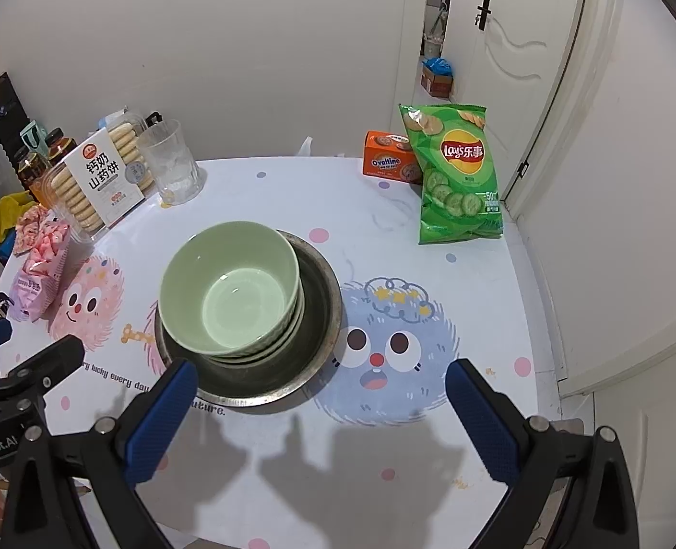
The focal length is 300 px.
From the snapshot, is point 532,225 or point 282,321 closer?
point 282,321

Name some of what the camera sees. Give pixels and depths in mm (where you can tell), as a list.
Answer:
- green chip bag (456,173): 328 mm
- door (518,48)
- wide metal plate (320,321): 268 mm
- Ovaltine box (386,161): 404 mm

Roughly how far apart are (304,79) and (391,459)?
1.018 metres

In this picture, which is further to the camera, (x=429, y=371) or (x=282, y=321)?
(x=429, y=371)

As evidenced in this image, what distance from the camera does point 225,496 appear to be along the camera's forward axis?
21.1 centimetres

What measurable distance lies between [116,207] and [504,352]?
59.1 cm

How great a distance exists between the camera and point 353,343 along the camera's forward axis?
0.301m

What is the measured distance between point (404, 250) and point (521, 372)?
21.0 cm

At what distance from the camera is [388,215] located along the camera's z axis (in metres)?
0.394

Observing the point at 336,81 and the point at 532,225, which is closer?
the point at 336,81

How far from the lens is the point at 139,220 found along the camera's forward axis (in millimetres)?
387

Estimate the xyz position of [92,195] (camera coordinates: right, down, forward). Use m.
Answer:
(-0.378, -0.126, 0.327)

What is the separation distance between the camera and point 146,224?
383 millimetres

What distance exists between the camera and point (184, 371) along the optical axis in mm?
91

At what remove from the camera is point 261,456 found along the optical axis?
9.34 inches

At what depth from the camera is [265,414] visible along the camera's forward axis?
0.259 meters

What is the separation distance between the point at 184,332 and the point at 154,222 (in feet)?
0.882

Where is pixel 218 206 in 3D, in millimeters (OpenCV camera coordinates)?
(-173, -100, 399)
